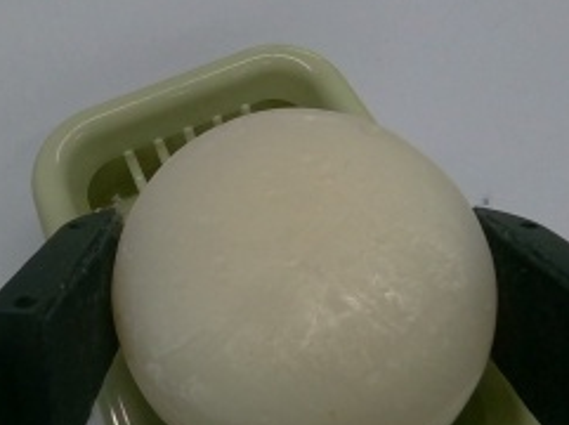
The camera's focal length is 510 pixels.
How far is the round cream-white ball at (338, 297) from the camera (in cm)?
8.1
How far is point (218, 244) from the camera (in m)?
0.078
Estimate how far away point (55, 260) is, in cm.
7.9
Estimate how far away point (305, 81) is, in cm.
14.0
